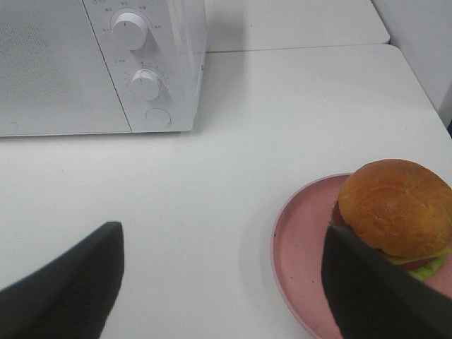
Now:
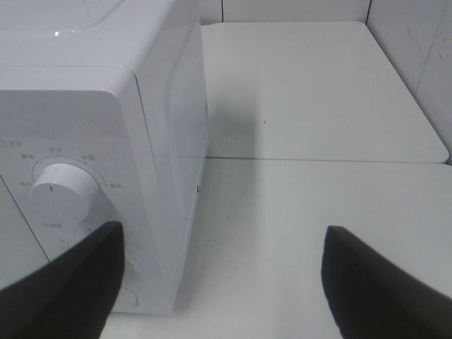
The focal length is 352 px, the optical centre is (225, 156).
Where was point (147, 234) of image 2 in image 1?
[176, 64]
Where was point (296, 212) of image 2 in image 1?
[273, 80]
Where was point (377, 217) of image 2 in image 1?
[329, 79]
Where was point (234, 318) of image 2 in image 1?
[231, 135]
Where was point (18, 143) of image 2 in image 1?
[103, 0]
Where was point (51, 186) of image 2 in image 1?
[125, 22]
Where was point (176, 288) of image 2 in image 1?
[193, 117]
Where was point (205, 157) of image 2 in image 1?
[206, 52]
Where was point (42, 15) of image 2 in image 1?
out of view
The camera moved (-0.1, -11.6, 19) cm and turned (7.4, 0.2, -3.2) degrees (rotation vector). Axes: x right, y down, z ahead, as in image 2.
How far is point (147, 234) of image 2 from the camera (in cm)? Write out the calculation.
In image 1: (176, 64)
Lens distortion: small
With the camera's turn undone = (176, 64) rotated by (-7.4, -0.2, 3.2) degrees = (180, 109)
Parallax in y = 109 - 234 = -125 px
Pixels from centre = 109 - 156 = -47 px
Depth = (focal length * move down - pixels from centre * move ahead) / parallax = (352 * (-11.6) - (-47) * 19) / (-125) = (-4083.2 - (-893)) / (-125) = -3190.2 / (-125) = 25.5 cm
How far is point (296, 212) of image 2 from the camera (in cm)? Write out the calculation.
In image 1: (273, 80)
Lens distortion: small
With the camera's turn undone = (273, 80) rotated by (-7.4, -0.2, 3.2) degrees = (274, 129)
Parallax in y = 129 - 212 = -83 px
Pixels from centre = 129 - 156 = -27 px
Depth = (focal length * move down - pixels from centre * move ahead) / parallax = (352 * (-11.6) - (-27) * 19) / (-83) = (-4083.2 - (-513)) / (-83) = -3570.2 / (-83) = 43.0 cm
